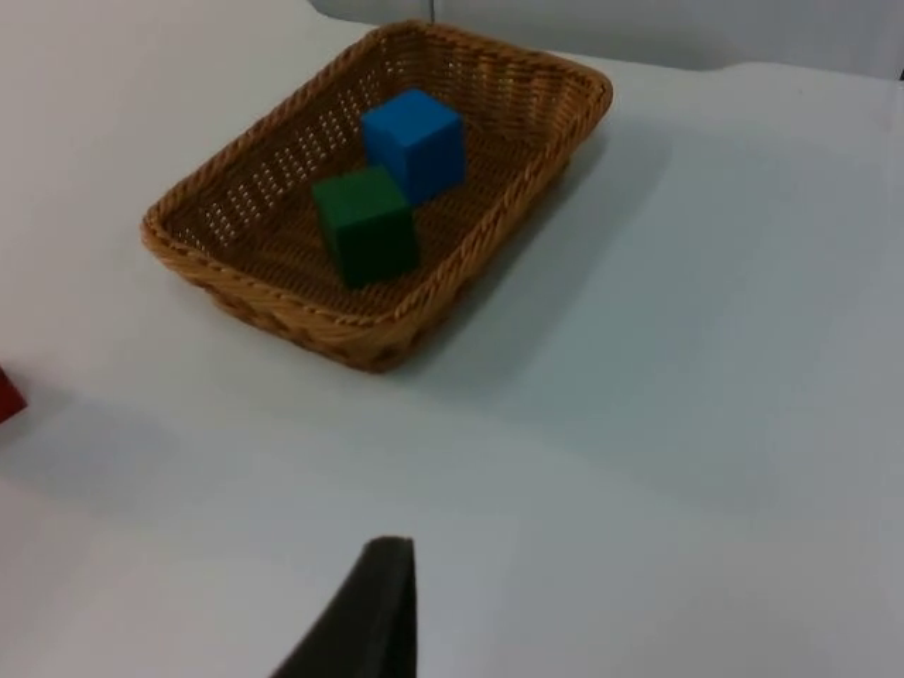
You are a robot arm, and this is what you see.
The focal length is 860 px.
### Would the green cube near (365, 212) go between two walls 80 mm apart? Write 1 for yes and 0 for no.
1

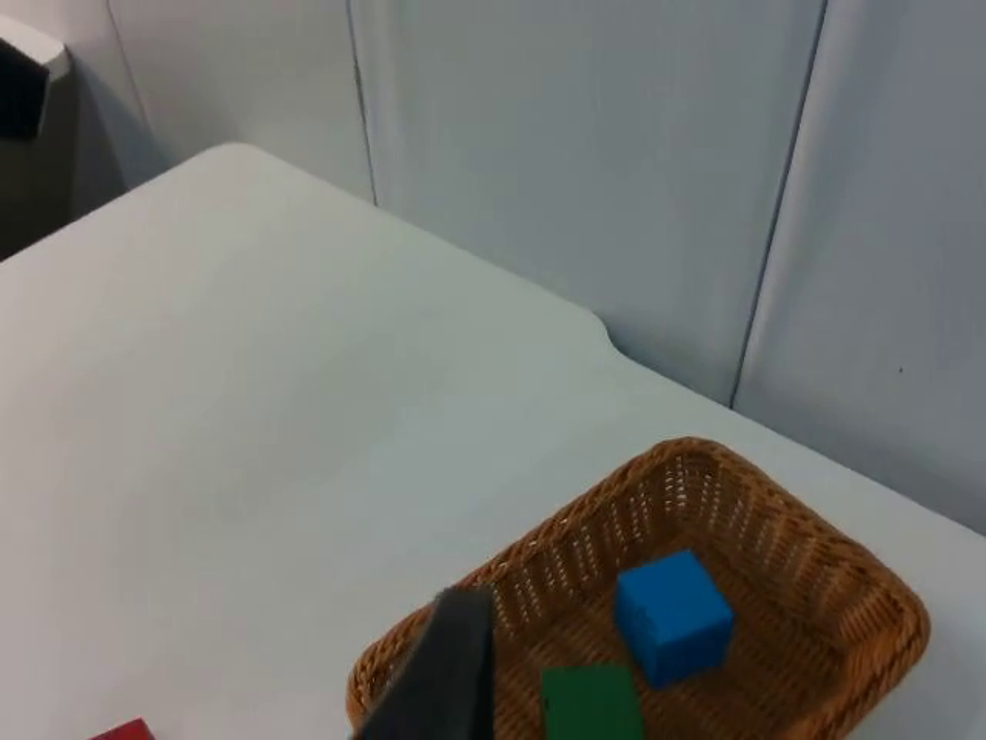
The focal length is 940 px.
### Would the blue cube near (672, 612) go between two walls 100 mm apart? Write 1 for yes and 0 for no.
1

